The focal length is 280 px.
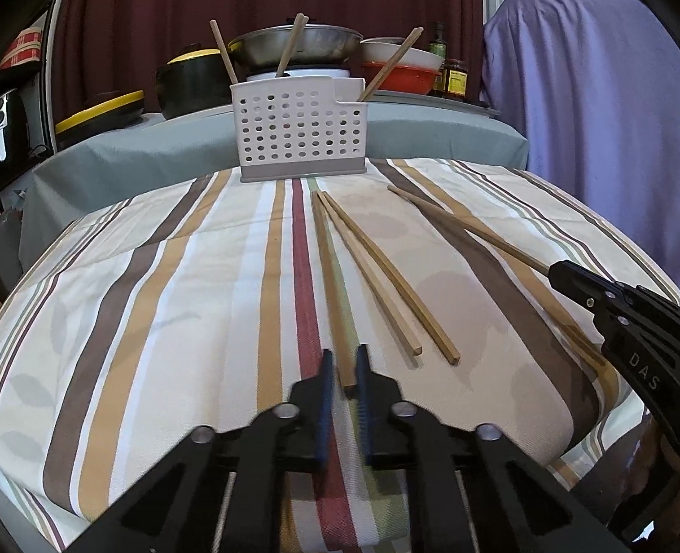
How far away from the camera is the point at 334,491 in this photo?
0.261ft

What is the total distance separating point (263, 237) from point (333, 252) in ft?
0.219

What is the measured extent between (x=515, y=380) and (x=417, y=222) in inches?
6.79

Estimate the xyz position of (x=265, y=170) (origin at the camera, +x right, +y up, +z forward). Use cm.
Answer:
(-10.4, 15.0, 35.6)

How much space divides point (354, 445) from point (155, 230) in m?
0.294

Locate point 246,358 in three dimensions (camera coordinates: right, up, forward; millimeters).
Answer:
(-48, -42, 131)

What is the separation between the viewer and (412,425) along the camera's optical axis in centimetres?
6.7

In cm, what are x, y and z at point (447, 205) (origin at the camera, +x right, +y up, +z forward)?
(12.2, 8.2, 29.0)

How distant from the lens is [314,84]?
288mm

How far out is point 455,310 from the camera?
0.158 m

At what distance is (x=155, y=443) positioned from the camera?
0.088 m

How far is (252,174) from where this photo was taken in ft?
1.177

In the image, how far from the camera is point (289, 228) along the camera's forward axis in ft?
0.787

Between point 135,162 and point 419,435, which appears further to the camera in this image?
point 135,162

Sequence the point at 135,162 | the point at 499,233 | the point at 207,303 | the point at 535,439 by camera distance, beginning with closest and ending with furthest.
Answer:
the point at 535,439
the point at 207,303
the point at 499,233
the point at 135,162

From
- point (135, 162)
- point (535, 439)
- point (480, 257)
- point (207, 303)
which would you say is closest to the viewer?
point (535, 439)

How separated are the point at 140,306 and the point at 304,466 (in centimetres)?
16.8

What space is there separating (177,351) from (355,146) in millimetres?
337

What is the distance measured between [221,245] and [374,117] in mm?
421

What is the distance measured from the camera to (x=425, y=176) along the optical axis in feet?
1.233

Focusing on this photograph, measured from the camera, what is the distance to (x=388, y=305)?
158 mm

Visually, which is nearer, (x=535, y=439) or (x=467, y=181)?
(x=535, y=439)
